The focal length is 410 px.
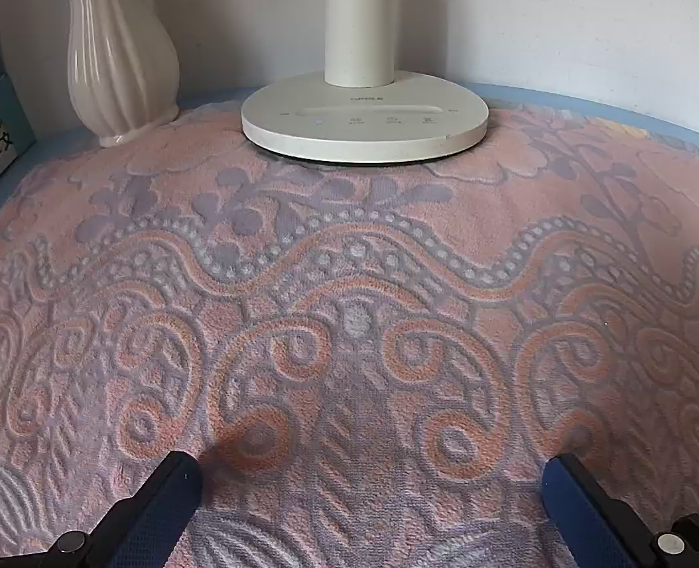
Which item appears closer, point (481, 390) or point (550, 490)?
point (550, 490)

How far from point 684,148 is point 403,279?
0.323m

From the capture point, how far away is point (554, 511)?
0.085 metres

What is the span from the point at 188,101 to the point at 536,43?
315 millimetres

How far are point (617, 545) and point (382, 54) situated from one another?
11.28 inches

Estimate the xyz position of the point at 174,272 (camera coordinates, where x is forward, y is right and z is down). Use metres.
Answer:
(0.159, -0.072, -0.007)

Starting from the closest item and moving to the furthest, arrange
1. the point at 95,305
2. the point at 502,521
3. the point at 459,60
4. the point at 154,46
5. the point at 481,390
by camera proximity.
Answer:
the point at 502,521
the point at 481,390
the point at 95,305
the point at 154,46
the point at 459,60

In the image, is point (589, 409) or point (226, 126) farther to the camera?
point (226, 126)

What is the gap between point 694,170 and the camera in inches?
8.86

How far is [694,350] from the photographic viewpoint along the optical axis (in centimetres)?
12.2

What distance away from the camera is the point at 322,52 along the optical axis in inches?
12.57

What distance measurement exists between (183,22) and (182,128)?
13.9 cm

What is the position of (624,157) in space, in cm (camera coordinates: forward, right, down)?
(22.1, 18.2, -9.3)

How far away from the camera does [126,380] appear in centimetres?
12.5

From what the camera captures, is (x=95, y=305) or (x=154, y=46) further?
(x=154, y=46)

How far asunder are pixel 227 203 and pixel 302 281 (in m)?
0.065

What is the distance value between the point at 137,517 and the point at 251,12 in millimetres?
365

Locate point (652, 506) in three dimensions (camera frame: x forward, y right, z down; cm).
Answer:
(8.5, 9.3, 6.5)

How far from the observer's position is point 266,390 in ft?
0.401

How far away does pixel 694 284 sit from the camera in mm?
146

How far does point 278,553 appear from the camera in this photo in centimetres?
8.9

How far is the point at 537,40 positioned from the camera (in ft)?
0.948

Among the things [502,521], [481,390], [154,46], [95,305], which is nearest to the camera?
[502,521]
